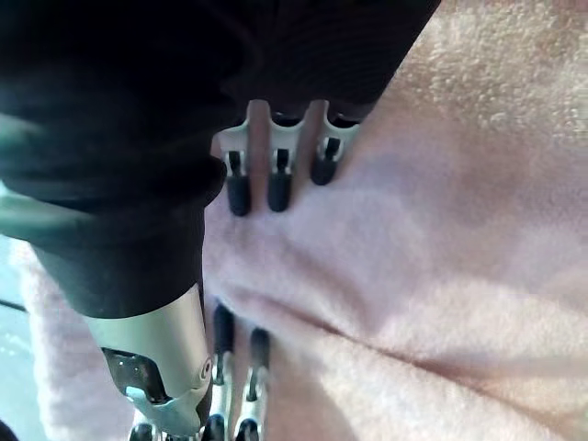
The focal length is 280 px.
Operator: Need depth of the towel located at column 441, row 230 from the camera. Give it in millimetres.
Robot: 162 millimetres
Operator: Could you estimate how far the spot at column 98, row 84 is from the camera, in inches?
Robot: 1.5 inches
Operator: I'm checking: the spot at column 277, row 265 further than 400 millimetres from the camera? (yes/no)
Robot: no
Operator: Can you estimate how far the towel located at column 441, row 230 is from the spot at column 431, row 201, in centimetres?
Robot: 1.8 centimetres
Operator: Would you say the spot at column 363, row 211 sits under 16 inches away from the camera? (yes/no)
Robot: yes
